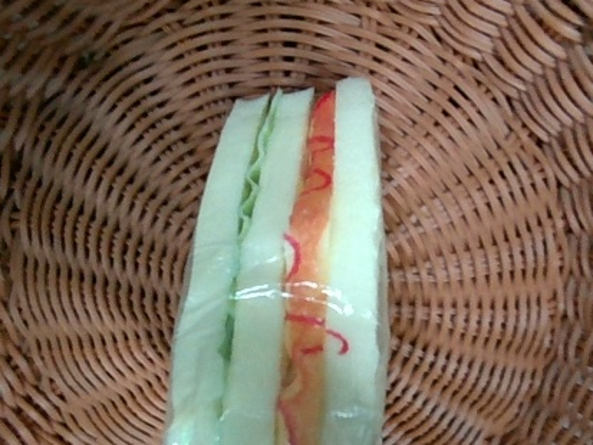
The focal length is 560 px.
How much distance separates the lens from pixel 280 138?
160 mm

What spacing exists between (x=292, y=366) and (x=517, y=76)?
0.123 metres

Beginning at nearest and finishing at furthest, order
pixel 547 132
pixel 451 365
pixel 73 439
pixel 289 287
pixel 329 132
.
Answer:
pixel 289 287 → pixel 329 132 → pixel 547 132 → pixel 451 365 → pixel 73 439

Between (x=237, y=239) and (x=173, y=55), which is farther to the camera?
(x=173, y=55)

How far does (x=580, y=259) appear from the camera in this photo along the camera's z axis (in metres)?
0.194

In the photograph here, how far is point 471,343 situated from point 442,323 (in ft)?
0.045

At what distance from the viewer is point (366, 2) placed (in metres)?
0.191

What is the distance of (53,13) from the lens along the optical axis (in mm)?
189

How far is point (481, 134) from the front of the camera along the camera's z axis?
0.192 m

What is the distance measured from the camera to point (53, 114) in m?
0.213

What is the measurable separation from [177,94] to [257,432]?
0.130 metres

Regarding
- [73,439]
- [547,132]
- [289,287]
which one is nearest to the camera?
[289,287]

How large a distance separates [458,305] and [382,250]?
0.226 feet

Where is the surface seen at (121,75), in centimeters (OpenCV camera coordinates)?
(-6.1, -5.2, 20.6)

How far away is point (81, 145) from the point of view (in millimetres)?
213

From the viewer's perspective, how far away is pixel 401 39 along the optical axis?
0.624 ft

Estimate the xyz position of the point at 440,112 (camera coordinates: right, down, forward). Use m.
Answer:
(0.050, -0.038, 0.192)

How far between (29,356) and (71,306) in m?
0.032

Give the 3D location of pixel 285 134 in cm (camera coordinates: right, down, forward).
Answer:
(-0.3, -2.5, 16.1)

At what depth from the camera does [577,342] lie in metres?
0.197

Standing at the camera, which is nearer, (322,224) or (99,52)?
(322,224)

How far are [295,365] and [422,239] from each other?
9.4cm

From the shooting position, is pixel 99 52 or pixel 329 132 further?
pixel 99 52
